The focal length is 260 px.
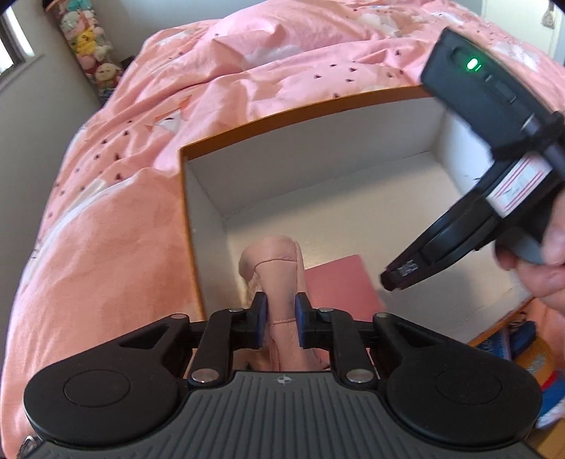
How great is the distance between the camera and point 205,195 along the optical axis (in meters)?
0.23

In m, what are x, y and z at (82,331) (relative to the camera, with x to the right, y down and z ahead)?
(-0.131, 0.056, 0.131)

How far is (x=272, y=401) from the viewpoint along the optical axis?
0.05m

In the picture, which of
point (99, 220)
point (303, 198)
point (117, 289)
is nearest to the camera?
point (117, 289)

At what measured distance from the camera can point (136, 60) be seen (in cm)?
53.6

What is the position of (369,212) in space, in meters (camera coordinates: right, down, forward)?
(0.087, -0.034, 0.263)

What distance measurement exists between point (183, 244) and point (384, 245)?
0.19 metres

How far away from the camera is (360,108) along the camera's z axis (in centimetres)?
20.3

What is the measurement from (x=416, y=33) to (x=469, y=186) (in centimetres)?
54.3

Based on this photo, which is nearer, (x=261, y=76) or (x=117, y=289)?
(x=117, y=289)

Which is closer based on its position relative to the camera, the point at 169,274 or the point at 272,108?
the point at 169,274

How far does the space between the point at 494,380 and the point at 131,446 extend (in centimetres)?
8.8

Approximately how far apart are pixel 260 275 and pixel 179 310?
91 mm

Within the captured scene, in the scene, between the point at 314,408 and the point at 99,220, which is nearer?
the point at 314,408

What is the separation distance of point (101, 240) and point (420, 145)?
0.34 m

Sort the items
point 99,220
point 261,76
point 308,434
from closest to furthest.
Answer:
point 308,434 < point 99,220 < point 261,76

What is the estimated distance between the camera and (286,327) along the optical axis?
0.13 meters

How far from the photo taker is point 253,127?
0.19 meters

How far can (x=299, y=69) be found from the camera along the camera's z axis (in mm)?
402

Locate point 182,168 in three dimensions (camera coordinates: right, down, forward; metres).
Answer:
(-0.074, -0.056, 0.181)

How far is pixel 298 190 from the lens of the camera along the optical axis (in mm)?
277

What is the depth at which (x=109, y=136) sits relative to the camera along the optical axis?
1.110ft

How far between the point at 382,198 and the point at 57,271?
0.31 metres
